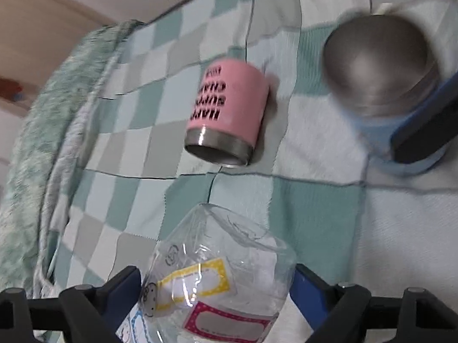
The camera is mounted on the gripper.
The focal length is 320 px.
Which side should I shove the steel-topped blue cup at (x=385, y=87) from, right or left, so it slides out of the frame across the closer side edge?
left

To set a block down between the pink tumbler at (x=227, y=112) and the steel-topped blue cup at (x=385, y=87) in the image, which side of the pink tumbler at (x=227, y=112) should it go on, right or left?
right

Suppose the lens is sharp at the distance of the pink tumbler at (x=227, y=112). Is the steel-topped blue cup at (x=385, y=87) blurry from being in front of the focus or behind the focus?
in front of the focus

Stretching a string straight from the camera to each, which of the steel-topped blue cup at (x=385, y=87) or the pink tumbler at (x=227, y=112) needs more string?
the pink tumbler

